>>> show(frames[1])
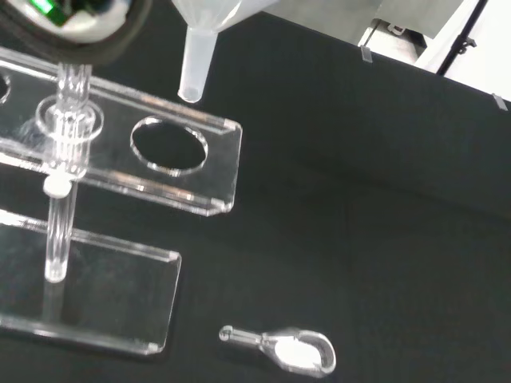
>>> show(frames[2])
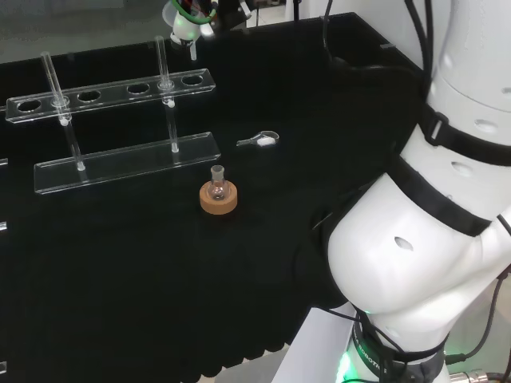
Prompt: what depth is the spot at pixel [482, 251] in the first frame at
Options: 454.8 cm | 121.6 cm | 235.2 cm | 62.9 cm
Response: 62.9 cm

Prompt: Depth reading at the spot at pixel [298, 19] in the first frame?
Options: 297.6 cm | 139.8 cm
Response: 139.8 cm

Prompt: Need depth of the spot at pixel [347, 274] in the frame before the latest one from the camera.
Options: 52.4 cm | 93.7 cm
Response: 52.4 cm

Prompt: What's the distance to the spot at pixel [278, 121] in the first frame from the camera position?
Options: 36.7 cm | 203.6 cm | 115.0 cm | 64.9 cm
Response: 64.9 cm

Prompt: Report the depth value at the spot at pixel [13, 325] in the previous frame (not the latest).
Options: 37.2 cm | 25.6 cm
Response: 37.2 cm

